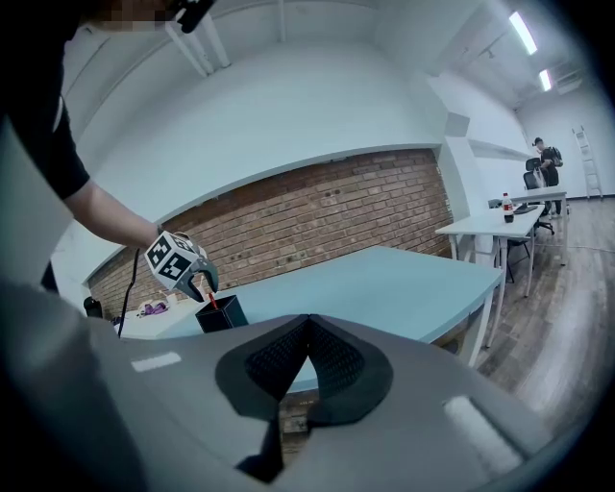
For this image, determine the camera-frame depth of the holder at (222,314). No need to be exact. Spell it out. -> eleven inches
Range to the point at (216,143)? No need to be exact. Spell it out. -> thirty-one inches
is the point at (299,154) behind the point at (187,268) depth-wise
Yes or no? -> yes
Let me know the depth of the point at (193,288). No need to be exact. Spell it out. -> twelve inches
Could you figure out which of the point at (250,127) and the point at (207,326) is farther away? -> the point at (250,127)
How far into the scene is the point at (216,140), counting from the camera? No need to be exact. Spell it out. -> thirty-one inches
